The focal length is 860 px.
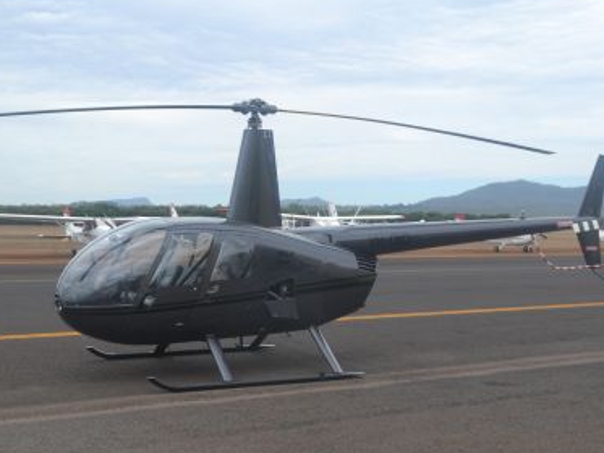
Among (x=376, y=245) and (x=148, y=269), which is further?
(x=376, y=245)

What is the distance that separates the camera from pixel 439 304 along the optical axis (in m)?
18.4

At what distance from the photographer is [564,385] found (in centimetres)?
986

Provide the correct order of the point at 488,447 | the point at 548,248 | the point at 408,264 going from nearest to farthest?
the point at 488,447 < the point at 408,264 < the point at 548,248

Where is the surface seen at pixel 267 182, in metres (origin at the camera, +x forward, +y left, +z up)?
(10.60, 0.42, 0.55)

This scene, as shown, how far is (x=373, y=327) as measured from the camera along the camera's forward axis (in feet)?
47.9

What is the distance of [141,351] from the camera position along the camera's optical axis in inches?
437

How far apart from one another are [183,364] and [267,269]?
1846 mm

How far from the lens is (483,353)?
12134 mm

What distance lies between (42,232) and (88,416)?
233ft

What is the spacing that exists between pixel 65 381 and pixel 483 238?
6095 millimetres

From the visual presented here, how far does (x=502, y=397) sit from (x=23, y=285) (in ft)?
49.5

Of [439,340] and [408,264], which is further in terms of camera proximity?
[408,264]

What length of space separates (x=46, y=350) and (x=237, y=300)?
3.27 metres

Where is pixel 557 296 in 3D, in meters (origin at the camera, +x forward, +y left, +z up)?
(20.58, -5.98, -1.66)

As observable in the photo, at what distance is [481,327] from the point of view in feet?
48.8

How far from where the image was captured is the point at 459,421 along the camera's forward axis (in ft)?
26.2

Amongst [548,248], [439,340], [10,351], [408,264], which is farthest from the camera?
[548,248]

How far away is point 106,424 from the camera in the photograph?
24.4 feet

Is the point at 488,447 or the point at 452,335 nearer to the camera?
the point at 488,447

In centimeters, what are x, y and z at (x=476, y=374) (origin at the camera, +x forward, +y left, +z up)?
(1049, -210, -179)

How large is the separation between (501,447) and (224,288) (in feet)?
12.0

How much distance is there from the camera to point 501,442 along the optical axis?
730 cm
